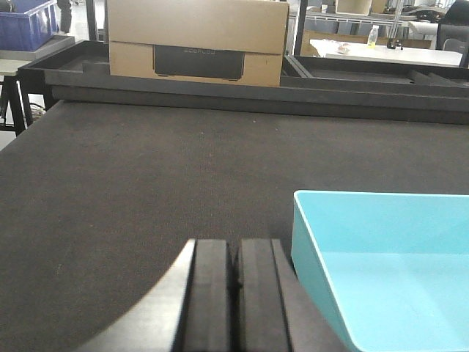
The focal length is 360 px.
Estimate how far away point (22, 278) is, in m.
0.44
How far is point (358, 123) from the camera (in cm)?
101.0
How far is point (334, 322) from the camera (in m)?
0.33
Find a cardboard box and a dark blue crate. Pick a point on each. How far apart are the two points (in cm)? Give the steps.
Cardboard box: pixel (196, 40), depth ≈ 93.7 cm
Dark blue crate: pixel (26, 26), depth ≈ 128.2 cm
Difference in the image plane ≈ 64.7 cm
Depth difference = 128.2 - 93.7 = 34.5 cm
Distance = √(difference in the image plane² + depth difference²) = √(64.7² + 34.5²) = 73.3 cm
